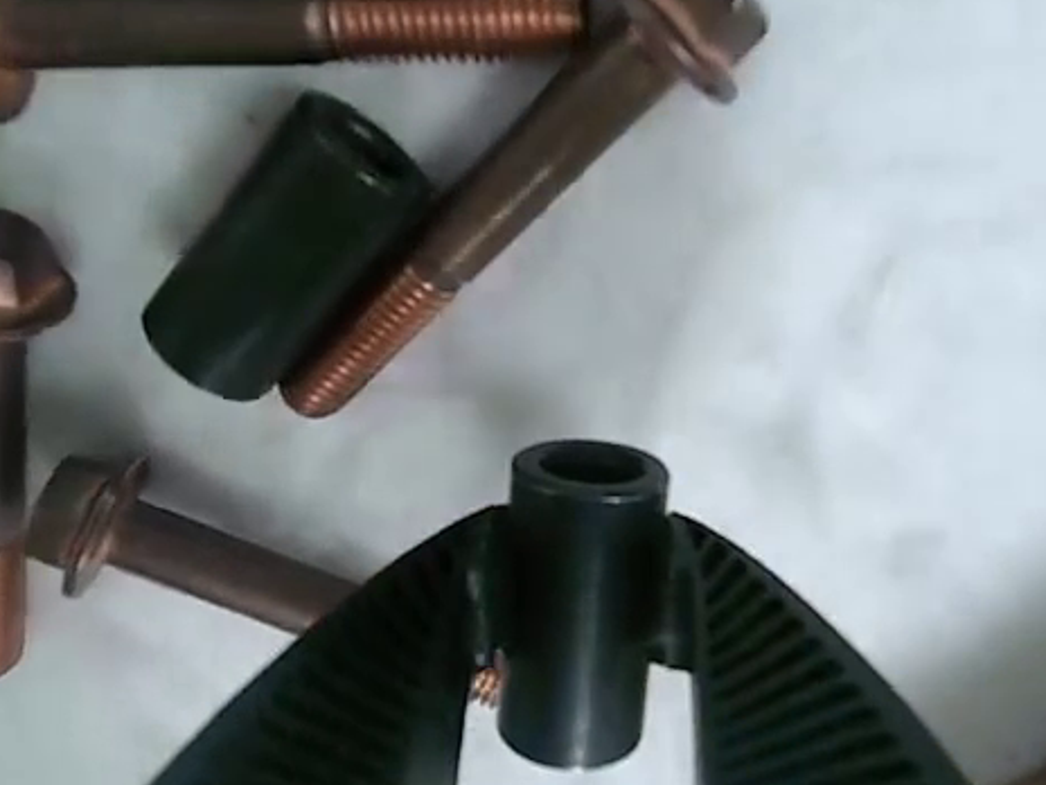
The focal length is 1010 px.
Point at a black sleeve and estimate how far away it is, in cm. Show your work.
Location: (584, 614)
Opposite edges: (583, 440), (583, 768)
Size in pixels = 768 - 440 = 328 px
True size ~ 4.0 cm
Distance = focal length * true size / size in pixels = 1010 * 4.0 / 328 = 12.3 cm
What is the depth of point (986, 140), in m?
0.13
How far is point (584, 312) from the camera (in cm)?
13.6
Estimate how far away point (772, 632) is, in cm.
10.7
